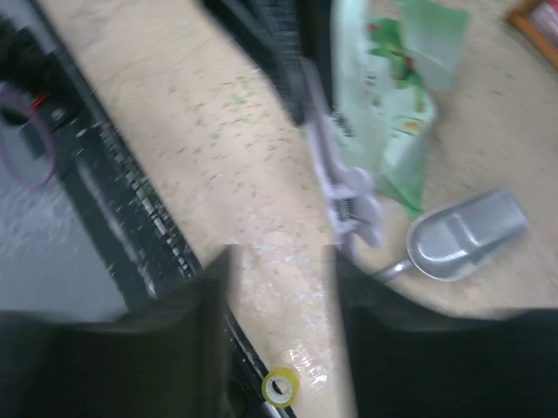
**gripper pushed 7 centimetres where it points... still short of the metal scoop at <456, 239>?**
yes

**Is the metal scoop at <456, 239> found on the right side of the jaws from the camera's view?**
yes

